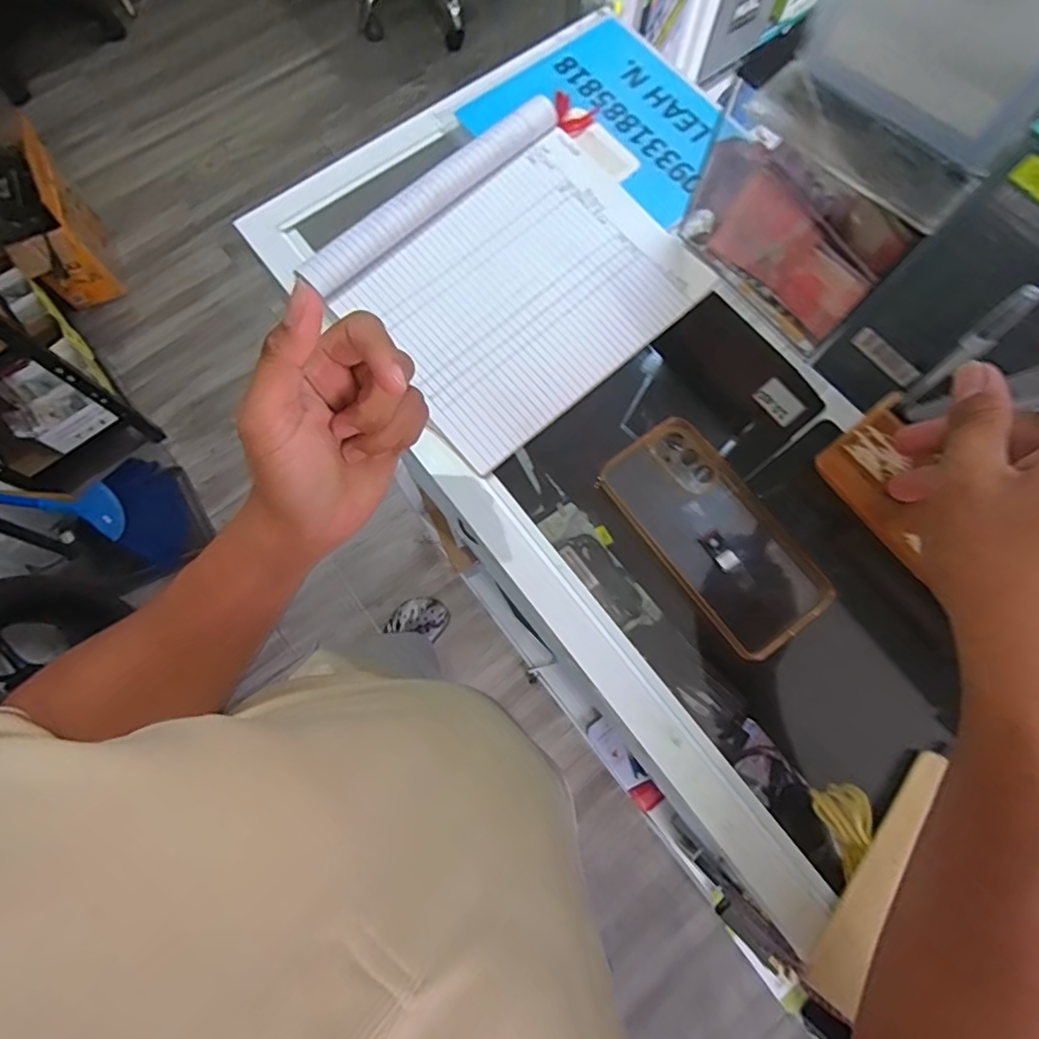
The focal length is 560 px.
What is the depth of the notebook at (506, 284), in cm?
43.6
